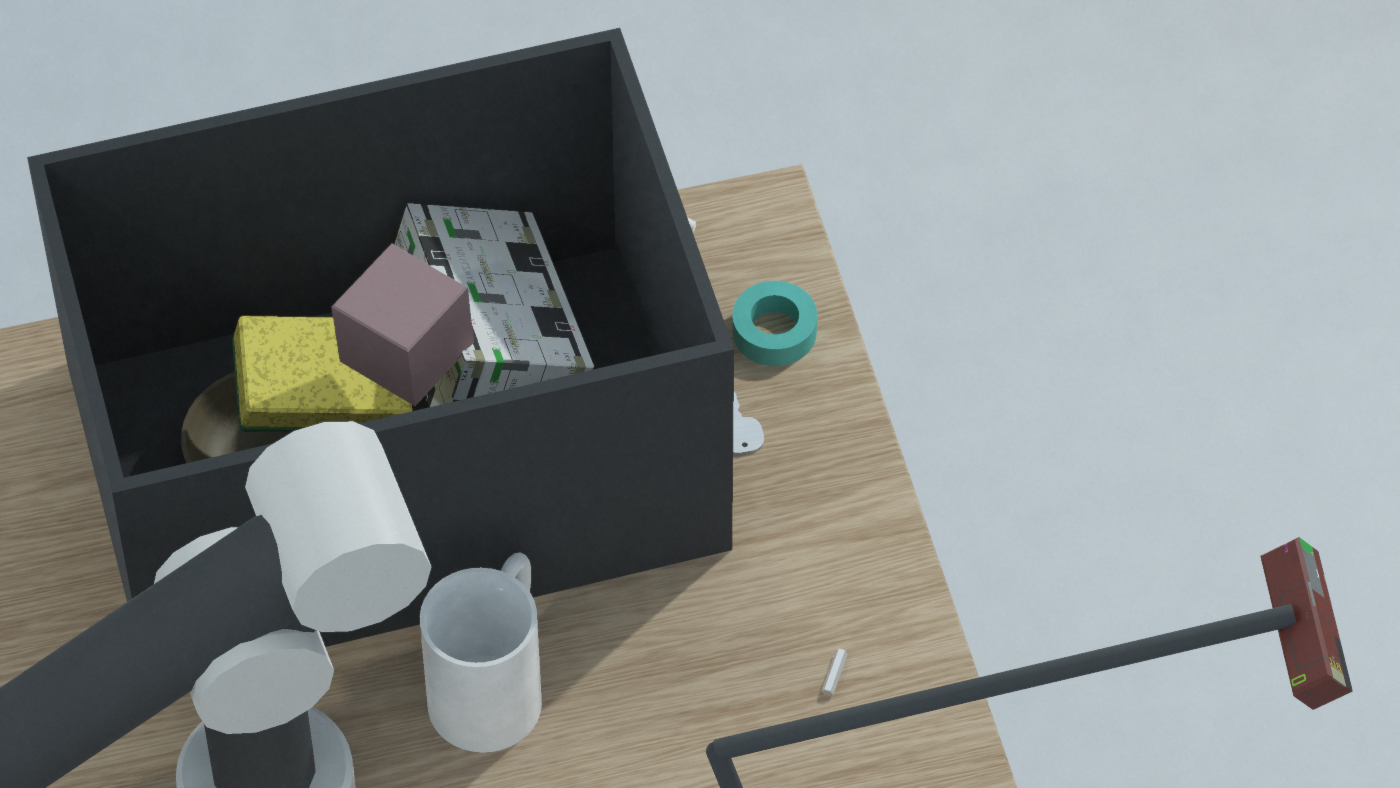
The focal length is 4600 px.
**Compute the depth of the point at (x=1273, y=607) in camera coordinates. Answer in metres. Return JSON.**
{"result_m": 2.48}

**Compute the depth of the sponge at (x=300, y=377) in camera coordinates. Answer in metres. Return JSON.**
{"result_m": 2.89}

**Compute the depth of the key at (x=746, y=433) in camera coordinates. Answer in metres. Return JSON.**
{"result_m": 2.99}

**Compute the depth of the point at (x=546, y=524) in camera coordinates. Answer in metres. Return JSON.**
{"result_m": 2.86}

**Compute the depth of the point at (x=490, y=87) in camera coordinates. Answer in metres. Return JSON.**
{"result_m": 2.90}

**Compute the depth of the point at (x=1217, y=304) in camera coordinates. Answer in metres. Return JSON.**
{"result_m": 4.00}

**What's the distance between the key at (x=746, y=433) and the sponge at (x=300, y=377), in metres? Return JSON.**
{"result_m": 0.30}

